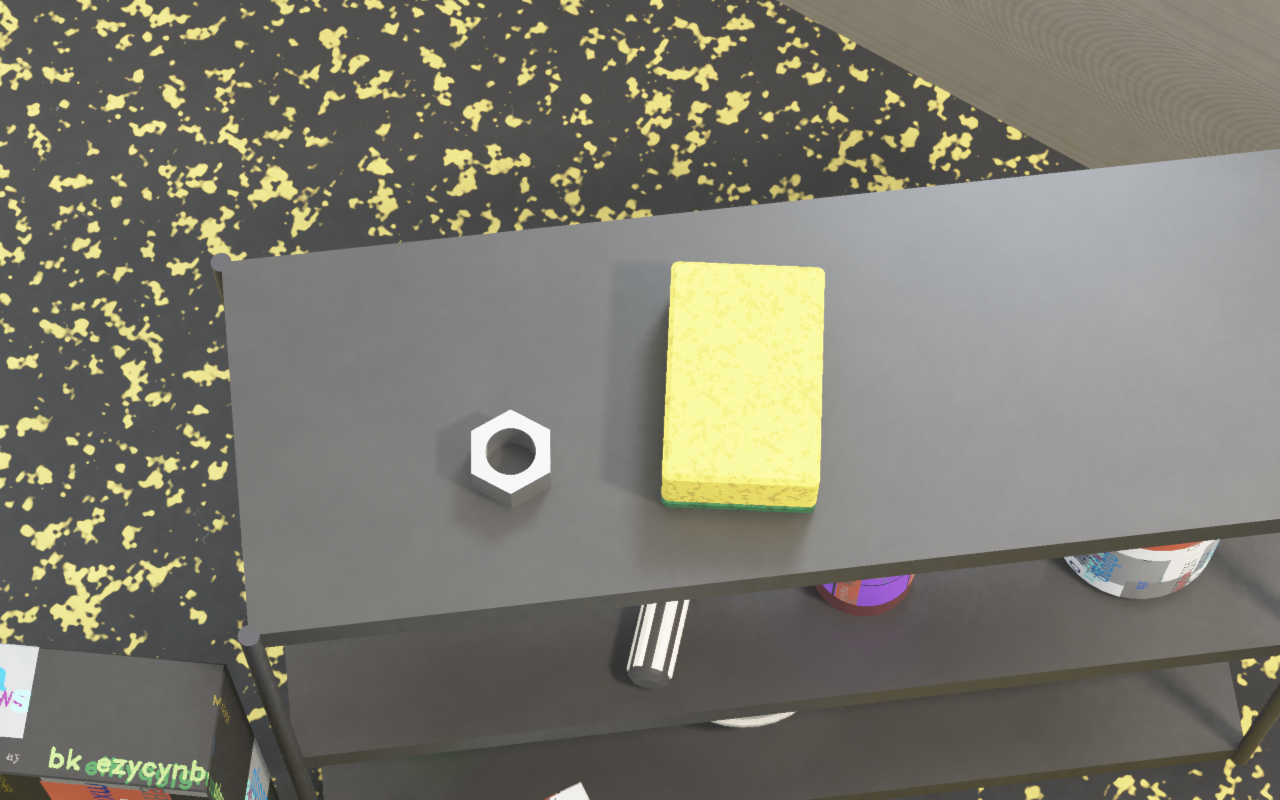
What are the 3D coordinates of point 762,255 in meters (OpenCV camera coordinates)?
(0.052, -0.062, 1.275)

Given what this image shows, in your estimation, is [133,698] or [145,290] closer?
[133,698]

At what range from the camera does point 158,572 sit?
161.1 cm

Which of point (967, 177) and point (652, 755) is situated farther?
point (967, 177)

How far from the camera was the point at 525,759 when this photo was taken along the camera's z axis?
1.553m

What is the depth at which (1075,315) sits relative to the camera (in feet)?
4.150

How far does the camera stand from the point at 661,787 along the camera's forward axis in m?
1.548

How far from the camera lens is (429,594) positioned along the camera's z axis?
121.5cm

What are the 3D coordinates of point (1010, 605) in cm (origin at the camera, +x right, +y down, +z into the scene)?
(17.3, 9.6, 140.1)

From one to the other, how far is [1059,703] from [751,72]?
41.6 cm

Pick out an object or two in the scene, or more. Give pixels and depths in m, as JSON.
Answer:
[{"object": "sponge", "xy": [743, 387], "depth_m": 1.215}]

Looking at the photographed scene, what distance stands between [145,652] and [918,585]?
439 millimetres

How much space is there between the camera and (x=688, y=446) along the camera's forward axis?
1205mm

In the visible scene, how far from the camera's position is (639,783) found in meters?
1.548

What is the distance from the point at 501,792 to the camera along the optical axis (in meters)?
1.546

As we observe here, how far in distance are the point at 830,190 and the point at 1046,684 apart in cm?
31.7

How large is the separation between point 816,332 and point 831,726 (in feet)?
1.282
